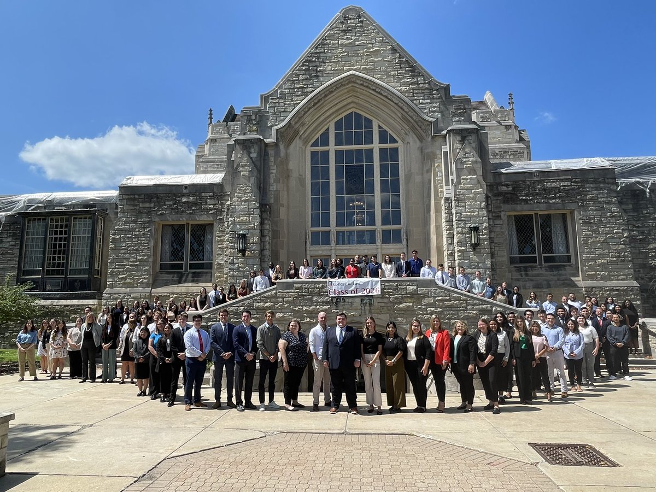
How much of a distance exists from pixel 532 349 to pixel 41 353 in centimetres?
1274

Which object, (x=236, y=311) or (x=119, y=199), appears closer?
(x=236, y=311)

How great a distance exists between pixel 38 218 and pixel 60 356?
10343mm

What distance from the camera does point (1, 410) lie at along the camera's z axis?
844 cm

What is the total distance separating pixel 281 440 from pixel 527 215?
582 inches

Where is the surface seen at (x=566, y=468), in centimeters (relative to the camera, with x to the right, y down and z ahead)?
(249, 233, 498)

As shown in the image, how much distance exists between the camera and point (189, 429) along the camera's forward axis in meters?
6.77

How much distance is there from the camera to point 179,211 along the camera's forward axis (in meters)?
18.4

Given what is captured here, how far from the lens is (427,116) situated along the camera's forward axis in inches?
717

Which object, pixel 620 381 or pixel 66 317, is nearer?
pixel 620 381

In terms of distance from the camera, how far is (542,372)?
366 inches

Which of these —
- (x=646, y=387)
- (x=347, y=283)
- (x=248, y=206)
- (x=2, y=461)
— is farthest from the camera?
(x=248, y=206)

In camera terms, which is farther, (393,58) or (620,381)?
(393,58)

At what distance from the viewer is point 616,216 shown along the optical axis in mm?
16891

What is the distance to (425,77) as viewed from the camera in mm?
18578

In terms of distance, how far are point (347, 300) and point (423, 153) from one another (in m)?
7.61

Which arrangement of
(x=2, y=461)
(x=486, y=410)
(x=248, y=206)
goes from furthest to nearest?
(x=248, y=206), (x=486, y=410), (x=2, y=461)

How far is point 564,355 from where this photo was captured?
33.8ft

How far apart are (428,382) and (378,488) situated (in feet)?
24.0

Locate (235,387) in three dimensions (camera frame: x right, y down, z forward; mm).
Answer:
(-1668, 2558, 8609)

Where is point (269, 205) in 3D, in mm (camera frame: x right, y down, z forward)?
(-2219, -1538, 17953)

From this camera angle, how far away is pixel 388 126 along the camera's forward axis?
19.1m

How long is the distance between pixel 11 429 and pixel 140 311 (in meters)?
6.77
